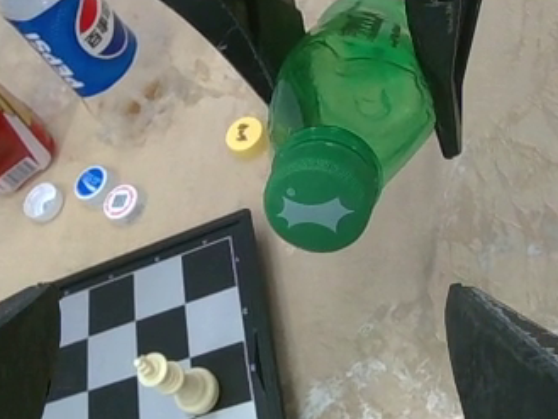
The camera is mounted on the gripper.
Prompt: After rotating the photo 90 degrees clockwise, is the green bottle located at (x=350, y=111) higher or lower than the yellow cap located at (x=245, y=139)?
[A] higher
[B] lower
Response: [B] lower

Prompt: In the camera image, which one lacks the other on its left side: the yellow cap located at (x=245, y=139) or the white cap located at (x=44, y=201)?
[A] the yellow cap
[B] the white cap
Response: [B] the white cap

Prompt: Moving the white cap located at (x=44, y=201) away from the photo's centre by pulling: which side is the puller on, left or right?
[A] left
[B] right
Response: [A] left

